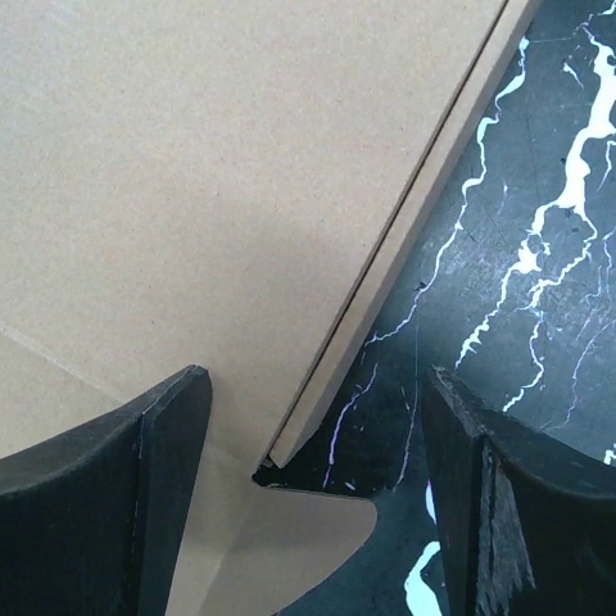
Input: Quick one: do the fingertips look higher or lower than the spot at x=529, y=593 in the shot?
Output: In the shot, the fingertips appear higher than the spot at x=529, y=593.
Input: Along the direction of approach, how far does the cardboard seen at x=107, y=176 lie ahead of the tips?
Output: Approx. 0.059 m.
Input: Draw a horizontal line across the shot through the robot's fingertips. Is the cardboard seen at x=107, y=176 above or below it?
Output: The cardboard seen at x=107, y=176 appears above the robot's fingertips in the shot.
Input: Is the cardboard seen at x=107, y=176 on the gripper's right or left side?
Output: It's left for the cardboard seen at x=107, y=176.
